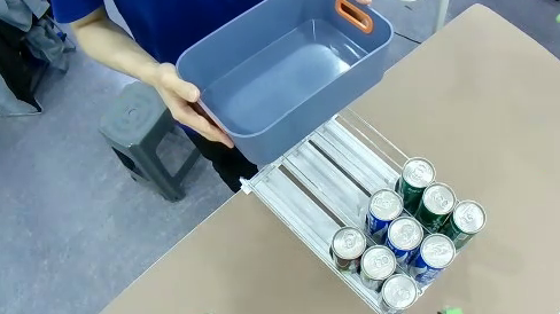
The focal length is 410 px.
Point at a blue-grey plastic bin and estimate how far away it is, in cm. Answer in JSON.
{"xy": [301, 55], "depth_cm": 65.4}
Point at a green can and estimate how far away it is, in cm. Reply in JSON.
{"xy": [467, 219], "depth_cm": 59.3}
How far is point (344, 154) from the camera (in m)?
0.80
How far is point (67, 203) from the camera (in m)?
1.77
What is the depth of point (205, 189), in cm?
177.9
